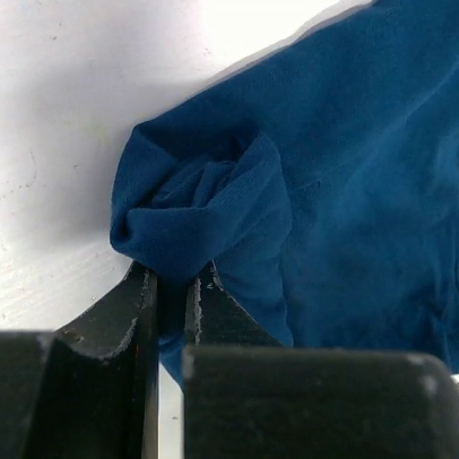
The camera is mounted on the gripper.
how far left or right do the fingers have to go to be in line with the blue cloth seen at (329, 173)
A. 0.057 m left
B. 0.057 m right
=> B.
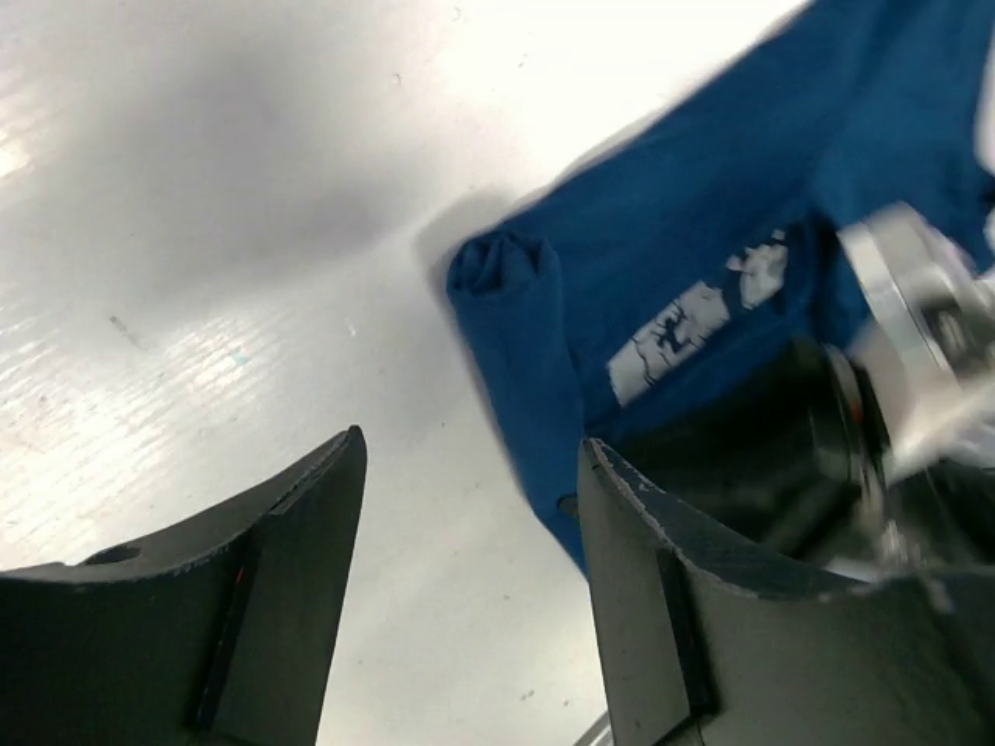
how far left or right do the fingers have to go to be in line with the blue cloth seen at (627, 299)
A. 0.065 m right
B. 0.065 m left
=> A.
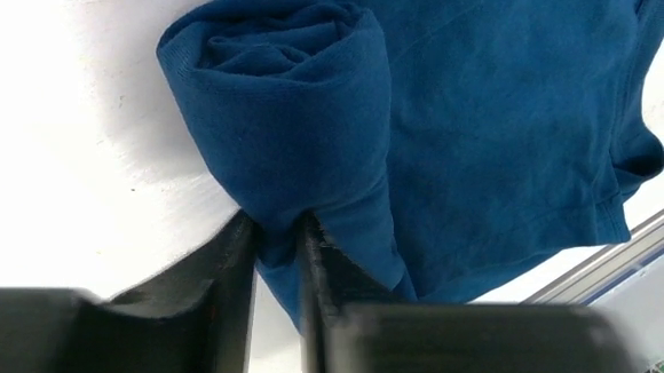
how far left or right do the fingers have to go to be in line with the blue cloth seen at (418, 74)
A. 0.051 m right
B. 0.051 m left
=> A.
